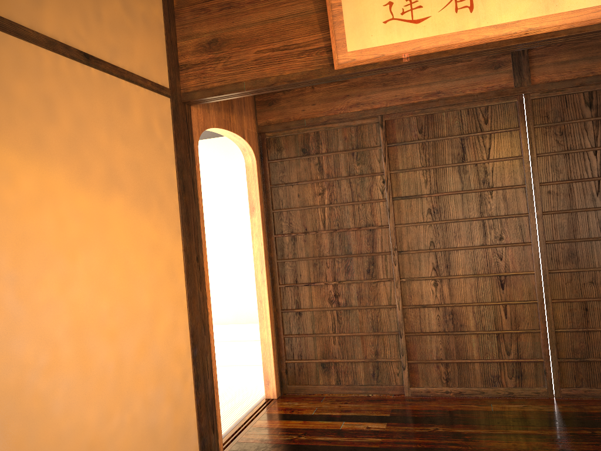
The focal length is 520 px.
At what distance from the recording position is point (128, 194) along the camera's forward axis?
2342 mm

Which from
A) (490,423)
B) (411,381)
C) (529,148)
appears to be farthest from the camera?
(411,381)

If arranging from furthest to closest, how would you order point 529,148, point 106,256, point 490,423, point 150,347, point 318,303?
point 318,303 → point 529,148 → point 490,423 → point 150,347 → point 106,256

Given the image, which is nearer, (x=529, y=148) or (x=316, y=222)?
(x=529, y=148)

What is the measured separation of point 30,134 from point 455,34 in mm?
1866

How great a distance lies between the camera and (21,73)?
1.81 m

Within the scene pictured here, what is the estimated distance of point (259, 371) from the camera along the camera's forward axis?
465cm

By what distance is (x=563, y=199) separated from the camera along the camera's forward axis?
3.39 metres

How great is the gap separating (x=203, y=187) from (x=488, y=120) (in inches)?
183

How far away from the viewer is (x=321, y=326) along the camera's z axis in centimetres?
391

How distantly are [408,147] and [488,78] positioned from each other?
0.69 m

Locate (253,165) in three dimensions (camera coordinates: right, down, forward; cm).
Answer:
(-35, -34, 392)

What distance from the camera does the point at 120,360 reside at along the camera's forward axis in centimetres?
218

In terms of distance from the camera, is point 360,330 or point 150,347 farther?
point 360,330

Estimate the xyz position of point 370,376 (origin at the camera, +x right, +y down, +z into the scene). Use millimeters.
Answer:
(512, 1209, 3799)

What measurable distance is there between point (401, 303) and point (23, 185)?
103 inches

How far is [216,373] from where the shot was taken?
298 centimetres

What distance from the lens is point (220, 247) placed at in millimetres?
7253

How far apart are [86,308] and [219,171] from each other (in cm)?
534

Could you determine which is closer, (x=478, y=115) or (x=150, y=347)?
(x=150, y=347)

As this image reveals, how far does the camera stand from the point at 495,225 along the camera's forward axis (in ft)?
11.5

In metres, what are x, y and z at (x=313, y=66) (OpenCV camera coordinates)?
(0.06, -0.74, 2.66)

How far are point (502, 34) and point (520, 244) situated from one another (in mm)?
1577
